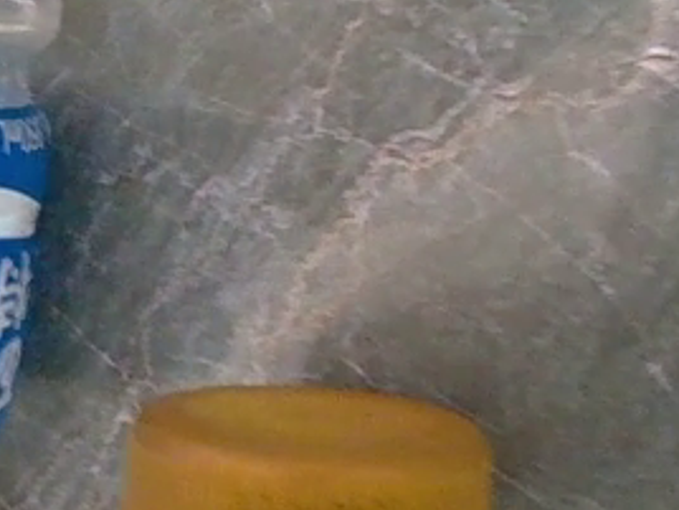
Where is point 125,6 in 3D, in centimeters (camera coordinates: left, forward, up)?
(3.0, 14.0, 3.5)

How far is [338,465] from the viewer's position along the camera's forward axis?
91 mm

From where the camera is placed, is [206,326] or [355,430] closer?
[355,430]

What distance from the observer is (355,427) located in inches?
3.97

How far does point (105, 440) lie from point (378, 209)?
5.7cm

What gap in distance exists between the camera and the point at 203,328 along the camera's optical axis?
0.141 metres

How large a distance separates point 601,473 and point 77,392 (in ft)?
0.255

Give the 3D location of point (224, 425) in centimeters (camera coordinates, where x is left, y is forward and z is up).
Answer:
(1.2, 10.0, -1.7)

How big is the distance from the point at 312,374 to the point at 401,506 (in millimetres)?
44

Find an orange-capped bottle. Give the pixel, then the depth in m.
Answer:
[307,508], 0.090 m

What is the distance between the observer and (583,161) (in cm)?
11.9

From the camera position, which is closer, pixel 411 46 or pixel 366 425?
pixel 366 425

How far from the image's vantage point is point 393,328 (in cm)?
13.0

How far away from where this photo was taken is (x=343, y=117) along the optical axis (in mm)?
130

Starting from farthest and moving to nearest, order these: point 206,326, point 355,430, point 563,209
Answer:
point 206,326 > point 563,209 > point 355,430

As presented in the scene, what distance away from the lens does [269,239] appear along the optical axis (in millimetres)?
136

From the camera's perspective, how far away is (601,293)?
0.120 m

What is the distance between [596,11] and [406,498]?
0.061m
